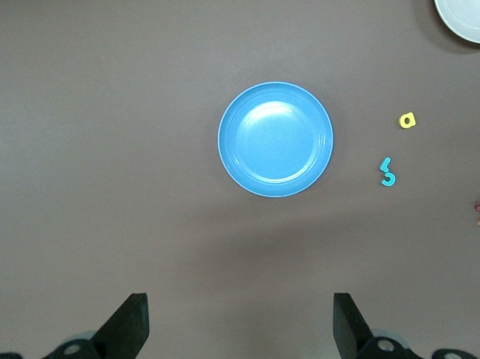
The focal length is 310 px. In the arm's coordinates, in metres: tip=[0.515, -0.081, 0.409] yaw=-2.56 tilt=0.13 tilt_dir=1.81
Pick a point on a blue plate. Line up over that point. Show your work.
Blue plate: pixel (276, 129)
Where the gripper would land: (265, 167)
Error right in the picture ≈ 0.020 m
Error up in the picture ≈ 0.066 m
Picture right, in the arm's axes = (cos(yaw), sin(yaw)) = (cos(-2.56), sin(-2.56)) = (-0.836, -0.549)
Picture up, in the arm's axes = (-sin(yaw), cos(yaw)) = (0.549, -0.836)
Move = error right * picture right + error up * picture up = 0.020 * (-0.836, -0.549) + 0.066 * (0.549, -0.836) = (0.020, -0.066) m
Goal = tip + move = (0.515, -0.081) + (0.020, -0.066) = (0.535, -0.147) m
Distance to move = sqrt(0.020^2 + (-0.066)^2) = 0.069 m
Lined up before moving (within 0.02 m)? 0.069 >= 0.02, so no
